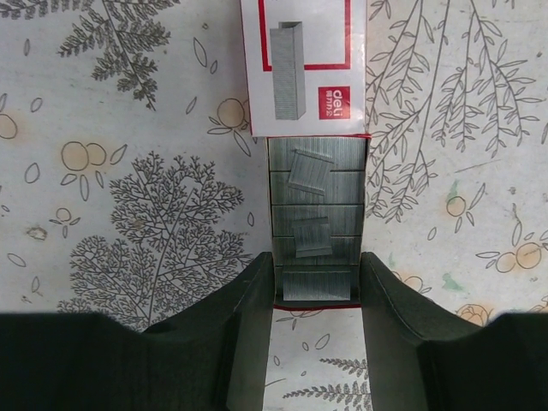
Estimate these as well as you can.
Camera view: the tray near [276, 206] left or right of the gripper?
left
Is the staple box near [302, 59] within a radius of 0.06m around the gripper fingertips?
no
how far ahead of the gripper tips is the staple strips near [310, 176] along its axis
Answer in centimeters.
0.9
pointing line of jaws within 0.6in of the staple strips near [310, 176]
no
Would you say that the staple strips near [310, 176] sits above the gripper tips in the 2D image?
yes
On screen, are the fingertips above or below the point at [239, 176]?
below
